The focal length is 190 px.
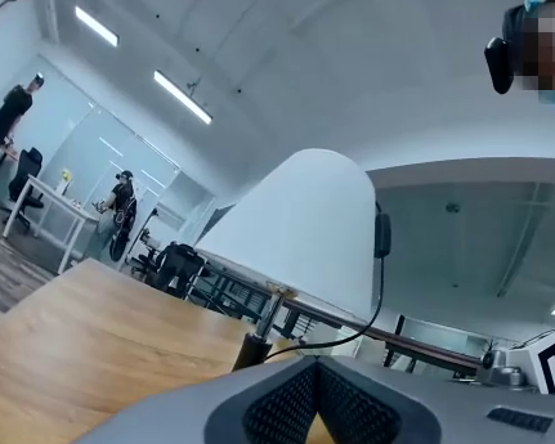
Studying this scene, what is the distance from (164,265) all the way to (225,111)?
300.9cm

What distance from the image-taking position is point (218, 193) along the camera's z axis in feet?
15.397

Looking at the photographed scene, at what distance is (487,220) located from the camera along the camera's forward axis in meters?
1.744

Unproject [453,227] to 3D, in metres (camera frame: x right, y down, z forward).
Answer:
(2.613, -0.036, 2.194)

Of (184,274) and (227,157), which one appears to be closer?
(184,274)

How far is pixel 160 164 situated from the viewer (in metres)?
4.058

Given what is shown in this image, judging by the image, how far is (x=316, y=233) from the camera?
14.8 centimetres

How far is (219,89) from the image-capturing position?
3.344m

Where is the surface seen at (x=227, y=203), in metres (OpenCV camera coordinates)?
(-1.079, -0.396, 4.300)

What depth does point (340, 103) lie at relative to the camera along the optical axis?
258.1cm

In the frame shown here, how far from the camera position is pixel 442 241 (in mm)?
2520

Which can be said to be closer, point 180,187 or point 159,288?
point 159,288

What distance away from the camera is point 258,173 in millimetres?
4119

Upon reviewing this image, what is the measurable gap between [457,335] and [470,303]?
1.177 metres

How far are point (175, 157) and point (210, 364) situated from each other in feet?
14.797

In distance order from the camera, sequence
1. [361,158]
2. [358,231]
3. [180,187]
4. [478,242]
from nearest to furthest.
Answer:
[358,231] → [361,158] → [478,242] → [180,187]

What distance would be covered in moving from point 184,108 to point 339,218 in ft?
15.827

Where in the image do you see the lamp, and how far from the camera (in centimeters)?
[299, 233], 14.6 centimeters
